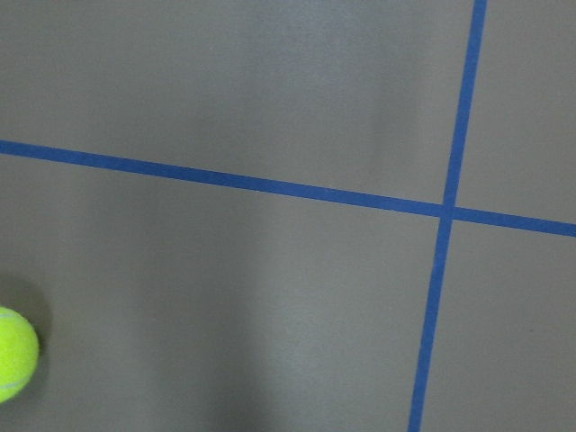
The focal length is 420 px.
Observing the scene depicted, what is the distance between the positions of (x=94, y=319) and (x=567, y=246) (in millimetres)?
380

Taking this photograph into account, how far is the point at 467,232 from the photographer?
0.328 m

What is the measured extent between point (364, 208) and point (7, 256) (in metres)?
0.280

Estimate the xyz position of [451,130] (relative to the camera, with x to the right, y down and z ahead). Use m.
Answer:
(0.127, -0.065, 0.322)

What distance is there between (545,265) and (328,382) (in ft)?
0.647

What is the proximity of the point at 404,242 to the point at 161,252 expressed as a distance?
0.626ft

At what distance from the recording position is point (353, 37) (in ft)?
1.039

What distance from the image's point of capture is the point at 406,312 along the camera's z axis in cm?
33.1

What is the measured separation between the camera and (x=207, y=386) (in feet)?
1.087

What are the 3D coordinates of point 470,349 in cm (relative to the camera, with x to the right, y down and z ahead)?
(14.6, 10.9, 33.3)

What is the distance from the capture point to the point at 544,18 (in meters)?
0.318

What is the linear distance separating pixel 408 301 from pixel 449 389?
80mm

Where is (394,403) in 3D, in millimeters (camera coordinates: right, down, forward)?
(86, 153, 335)

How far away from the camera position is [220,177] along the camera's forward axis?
1.055ft

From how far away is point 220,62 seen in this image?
316mm

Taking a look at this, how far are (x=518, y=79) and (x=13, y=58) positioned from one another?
38.7 centimetres

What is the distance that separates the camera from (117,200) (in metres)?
0.321

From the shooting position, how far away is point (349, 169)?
0.323 m
